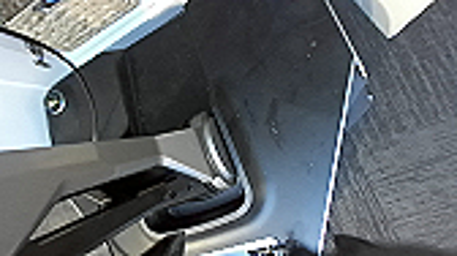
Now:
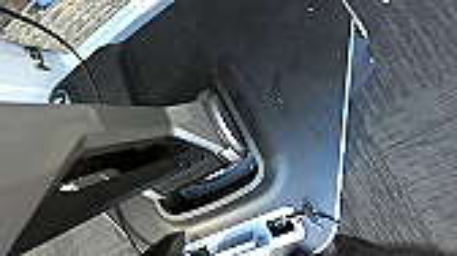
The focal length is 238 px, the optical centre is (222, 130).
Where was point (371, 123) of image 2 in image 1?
[364, 154]
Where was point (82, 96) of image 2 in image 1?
[78, 100]
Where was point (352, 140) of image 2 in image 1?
[343, 168]
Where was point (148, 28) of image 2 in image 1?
[151, 38]
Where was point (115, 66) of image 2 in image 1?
[114, 74]
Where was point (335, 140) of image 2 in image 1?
[325, 177]
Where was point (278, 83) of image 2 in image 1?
[274, 112]
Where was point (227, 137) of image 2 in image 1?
[216, 163]
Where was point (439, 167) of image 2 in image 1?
[426, 205]
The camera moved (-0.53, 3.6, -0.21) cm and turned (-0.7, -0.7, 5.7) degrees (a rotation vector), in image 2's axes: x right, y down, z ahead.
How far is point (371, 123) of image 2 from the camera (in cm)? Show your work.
Match in image 1: (364, 154)
Lens distortion: small
With the camera's turn undone = (364, 154) rotated by (0.7, 0.7, -5.7) degrees = (369, 137)
Shift in y = 137 - 123 = 14 px
Pixels from centre = 137 - 130 = 7 px
Depth = (focal length * move down - pixels from centre * move ahead) / shift = (238 * 3.6 - 7 * (-0.21)) / 14 = (856.8 - (-1.47)) / 14 = 858.27 / 14 = 61.3 cm
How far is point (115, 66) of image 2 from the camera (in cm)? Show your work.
Match in image 1: (114, 74)
Lens distortion: small
With the camera's turn undone = (114, 74) rotated by (0.7, 0.7, -5.7) degrees = (112, 82)
Shift in y = 82 - 66 = 16 px
Pixels from centre = 82 - 130 = -48 px
Depth = (focal length * move down - pixels from centre * move ahead) / shift = (238 * 3.6 - (-48) * (-0.21)) / 16 = (856.8 - 10.08) / 16 = 846.72 / 16 = 52.9 cm
